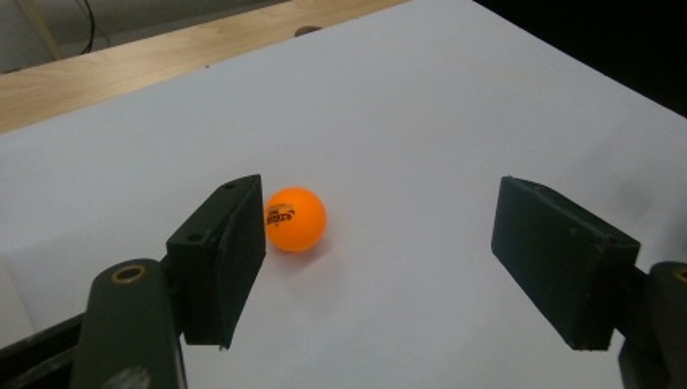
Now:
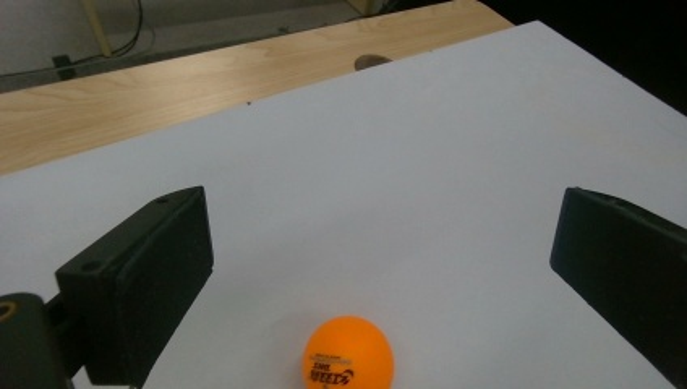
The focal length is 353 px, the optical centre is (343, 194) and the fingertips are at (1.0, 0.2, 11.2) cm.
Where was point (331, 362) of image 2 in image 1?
[279, 208]
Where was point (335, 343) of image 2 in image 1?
[285, 199]
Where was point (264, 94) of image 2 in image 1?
[220, 59]
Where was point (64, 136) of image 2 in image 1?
[55, 105]
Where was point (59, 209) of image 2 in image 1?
[67, 151]
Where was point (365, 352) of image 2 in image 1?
[304, 204]
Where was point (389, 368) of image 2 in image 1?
[323, 217]
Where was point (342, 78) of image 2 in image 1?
[284, 43]
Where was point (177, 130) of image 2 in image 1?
[151, 89]
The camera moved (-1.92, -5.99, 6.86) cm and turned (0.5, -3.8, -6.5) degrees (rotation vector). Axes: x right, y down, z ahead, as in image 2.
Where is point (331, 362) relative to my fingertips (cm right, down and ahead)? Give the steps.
Same point in image 1: (279, 208)
Lens distortion: small
Corrected for the turn = (279, 208) rotated by (-0.5, 3.8, 6.5) degrees = (302, 205)
Disparity in y = 205 - 362 = -157 px
Pixels from centre = 205 - 194 = 11 px
Depth = (focal length · move down - pixels from centre · move ahead) / disparity = (353 · (-5.99) - 11 · 6.86) / (-157) = (-2114.47 - 75.46) / (-157) = -2189.93 / (-157) = 13.9 cm
Right of the camera = (x - centre x) · depth / focal length = (331 - 343) · 13.9 / 353 = -0.5 cm
Down from the camera = (y - centre y) · depth / focal length = (362 - 194) · 13.9 / 353 = 6.6 cm
Offset = (right, down, depth) - fingertips = (-0.5, 6.6, 13.9) - (1.0, 0.2, 11.2) = (-1.5, 6.4, 2.7) cm
Between the fingers? no
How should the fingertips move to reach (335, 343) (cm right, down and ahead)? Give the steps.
Same point in image 1: (285, 199)
Lens distortion: small
Corrected for the turn = (285, 199) rotated by (-0.5, 3.8, 6.5) degrees = (308, 197)
Disparity in y = 197 - 343 = -146 px
Pixels from centre = 197 - 194 = 3 px
Depth = (focal length · move down - pixels from centre · move ahead) / disparity = (353 · (-5.99) - 3 · 6.86) / (-146) = (-2114.47 - 20.58) / (-146) = -2135.05 / (-146) = 14.6 cm
Right of the camera = (x - centre x) · depth / focal length = (335 - 343) · 14.6 / 353 = -0.3 cm
Down from the camera = (y - centre y) · depth / focal length = (343 - 194) · 14.6 / 353 = 6.2 cm
Offset = (right, down, depth) - fingertips = (-0.3, 6.2, 14.6) - (1.0, 0.2, 11.2) = (-1.3, 6.0, 3.4) cm
Between the fingers? no
